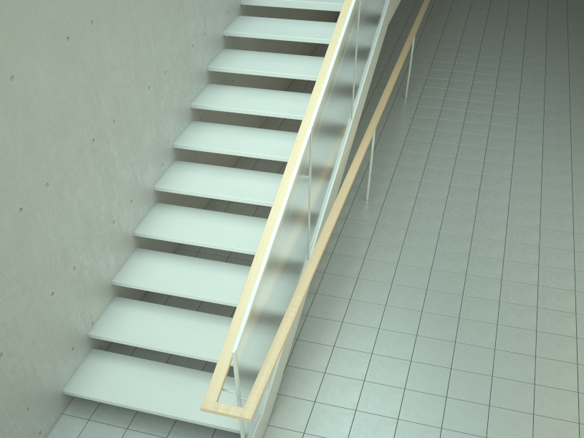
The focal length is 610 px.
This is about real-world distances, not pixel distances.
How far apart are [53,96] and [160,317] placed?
1708 millimetres

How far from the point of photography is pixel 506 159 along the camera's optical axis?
7751 mm

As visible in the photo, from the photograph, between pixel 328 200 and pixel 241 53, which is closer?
pixel 328 200

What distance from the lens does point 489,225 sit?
658 centimetres

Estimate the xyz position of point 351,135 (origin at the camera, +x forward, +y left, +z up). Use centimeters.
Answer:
(596, -53, 71)

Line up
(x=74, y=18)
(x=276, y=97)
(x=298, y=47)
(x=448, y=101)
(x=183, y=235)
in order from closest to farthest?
(x=74, y=18) < (x=183, y=235) < (x=276, y=97) < (x=448, y=101) < (x=298, y=47)

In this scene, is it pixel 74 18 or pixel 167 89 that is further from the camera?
pixel 167 89

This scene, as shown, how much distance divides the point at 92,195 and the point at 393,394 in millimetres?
2713

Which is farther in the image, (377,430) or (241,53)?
(241,53)

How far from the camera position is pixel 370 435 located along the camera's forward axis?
424cm

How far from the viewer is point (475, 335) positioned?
516 cm

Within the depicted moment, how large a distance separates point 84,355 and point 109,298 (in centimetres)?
54

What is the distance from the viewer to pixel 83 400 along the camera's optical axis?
4546 mm

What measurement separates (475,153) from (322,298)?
3309mm

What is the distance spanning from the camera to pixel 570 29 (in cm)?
1140

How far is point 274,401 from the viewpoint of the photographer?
174 inches

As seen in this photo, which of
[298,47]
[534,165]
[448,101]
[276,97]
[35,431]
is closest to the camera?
[35,431]

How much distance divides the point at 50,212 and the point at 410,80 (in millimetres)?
6681

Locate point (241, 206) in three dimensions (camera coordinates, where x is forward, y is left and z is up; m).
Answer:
(6.93, 0.55, 0.12)

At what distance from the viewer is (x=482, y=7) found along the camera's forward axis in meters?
12.4

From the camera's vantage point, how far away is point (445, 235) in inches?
253

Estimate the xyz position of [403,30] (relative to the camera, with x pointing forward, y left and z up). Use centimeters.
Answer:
(1148, -182, 294)

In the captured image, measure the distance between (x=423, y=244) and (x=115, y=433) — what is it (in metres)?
3.57
